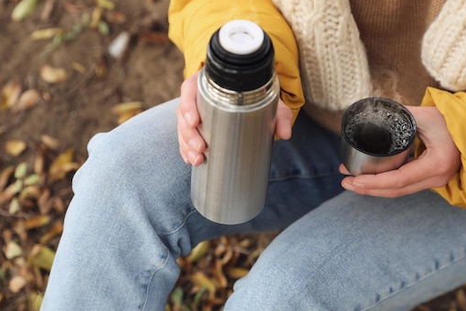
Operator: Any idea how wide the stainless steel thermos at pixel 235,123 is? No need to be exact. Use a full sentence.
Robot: The stainless steel thermos at pixel 235,123 is roughly 7 cm across.
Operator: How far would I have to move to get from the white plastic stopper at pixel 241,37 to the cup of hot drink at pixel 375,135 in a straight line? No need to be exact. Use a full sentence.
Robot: The Euclidean distance from the white plastic stopper at pixel 241,37 to the cup of hot drink at pixel 375,135 measures 24 cm.
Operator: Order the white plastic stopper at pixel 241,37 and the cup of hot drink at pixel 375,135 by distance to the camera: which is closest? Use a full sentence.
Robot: Out of the white plastic stopper at pixel 241,37 and the cup of hot drink at pixel 375,135, closest to the camera is the white plastic stopper.
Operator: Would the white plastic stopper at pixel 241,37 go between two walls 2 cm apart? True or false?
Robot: False
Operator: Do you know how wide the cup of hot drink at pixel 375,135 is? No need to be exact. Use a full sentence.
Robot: The cup of hot drink at pixel 375,135 has a width of 8 cm.
